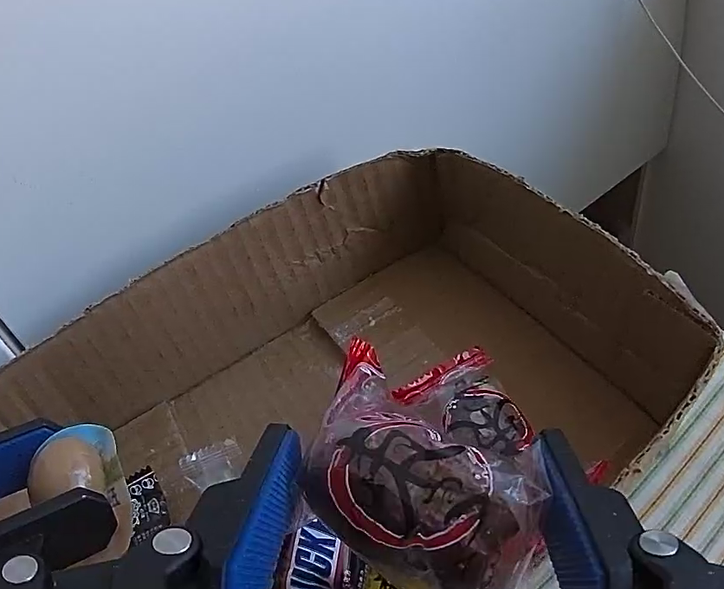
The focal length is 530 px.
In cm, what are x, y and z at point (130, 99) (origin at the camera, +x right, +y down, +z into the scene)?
(-10.0, -8.3, 20.2)

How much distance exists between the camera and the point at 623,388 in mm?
198

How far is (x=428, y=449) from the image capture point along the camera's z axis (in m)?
0.103

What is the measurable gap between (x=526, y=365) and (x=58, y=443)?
0.587 feet

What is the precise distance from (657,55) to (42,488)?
1.818ft

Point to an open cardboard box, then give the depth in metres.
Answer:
(233, 277), 0.230 metres

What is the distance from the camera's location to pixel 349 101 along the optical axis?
27.0 cm

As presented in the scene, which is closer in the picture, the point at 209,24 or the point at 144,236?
the point at 209,24

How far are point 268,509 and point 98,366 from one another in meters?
0.153

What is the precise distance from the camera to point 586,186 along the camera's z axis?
0.467m

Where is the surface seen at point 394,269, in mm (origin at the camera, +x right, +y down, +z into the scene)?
(16, -12, 268)

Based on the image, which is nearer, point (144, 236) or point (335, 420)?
point (335, 420)

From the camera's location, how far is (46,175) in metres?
0.195

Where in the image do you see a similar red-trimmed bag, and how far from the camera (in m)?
[484, 420], 0.163 m

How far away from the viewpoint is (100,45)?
0.181 m

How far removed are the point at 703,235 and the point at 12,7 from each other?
66.3 centimetres

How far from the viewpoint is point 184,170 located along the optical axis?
0.235 metres

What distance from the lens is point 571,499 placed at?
8.6cm

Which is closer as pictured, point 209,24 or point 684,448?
point 684,448
